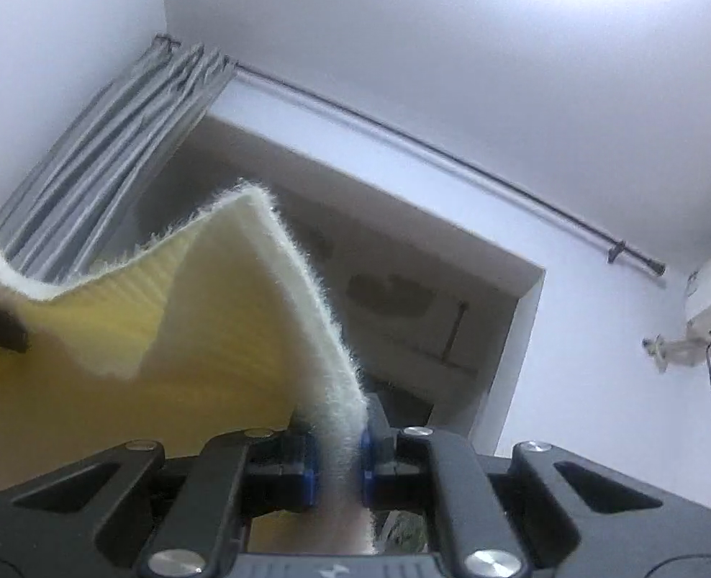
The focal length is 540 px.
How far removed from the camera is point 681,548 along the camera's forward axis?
5.4 centimetres

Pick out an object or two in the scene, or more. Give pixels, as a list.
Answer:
- cream garment (196, 342)

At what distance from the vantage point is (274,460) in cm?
9.7

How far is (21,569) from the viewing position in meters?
0.048

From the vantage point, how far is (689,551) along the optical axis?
0.052 m

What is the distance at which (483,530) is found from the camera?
65 mm

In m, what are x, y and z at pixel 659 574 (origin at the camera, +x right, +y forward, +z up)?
(0.037, 0.050, -0.033)

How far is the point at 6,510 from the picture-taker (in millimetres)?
59

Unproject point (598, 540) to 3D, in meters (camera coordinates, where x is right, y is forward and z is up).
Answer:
(0.031, 0.058, -0.031)

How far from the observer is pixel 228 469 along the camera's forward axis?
0.267ft

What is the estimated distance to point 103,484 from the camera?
3.02 inches
